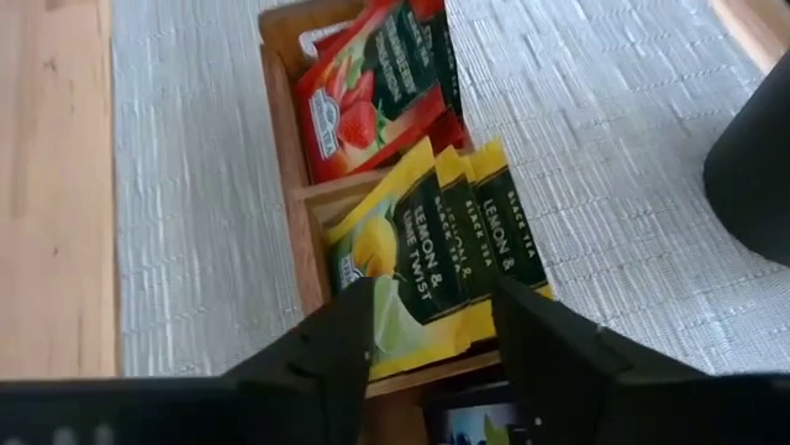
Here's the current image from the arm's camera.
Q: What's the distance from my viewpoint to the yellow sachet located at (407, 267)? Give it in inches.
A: 5.6
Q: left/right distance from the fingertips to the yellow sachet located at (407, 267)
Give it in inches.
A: 0.3 to the left
